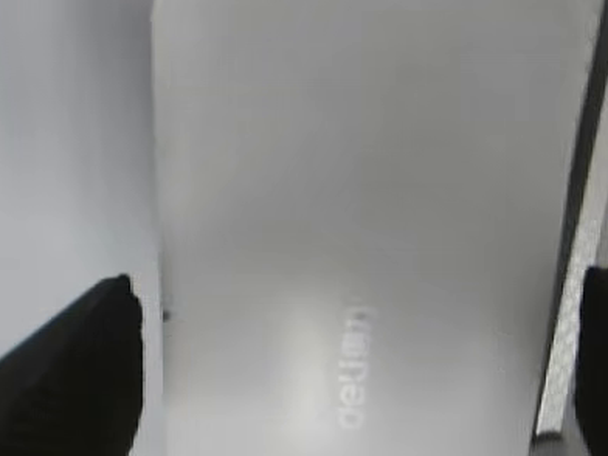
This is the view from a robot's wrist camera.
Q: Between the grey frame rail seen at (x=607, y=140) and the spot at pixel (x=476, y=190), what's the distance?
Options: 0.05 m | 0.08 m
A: 0.05 m
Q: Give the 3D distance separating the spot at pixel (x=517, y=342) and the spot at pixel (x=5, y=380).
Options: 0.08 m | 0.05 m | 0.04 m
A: 0.08 m
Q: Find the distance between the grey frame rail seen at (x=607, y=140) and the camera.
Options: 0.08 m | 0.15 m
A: 0.15 m
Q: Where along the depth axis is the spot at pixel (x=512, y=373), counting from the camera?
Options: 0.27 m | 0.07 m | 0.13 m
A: 0.13 m
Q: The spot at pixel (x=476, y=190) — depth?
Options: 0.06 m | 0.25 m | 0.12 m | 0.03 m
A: 0.12 m
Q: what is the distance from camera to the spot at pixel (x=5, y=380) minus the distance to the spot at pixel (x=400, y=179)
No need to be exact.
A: -0.03 m
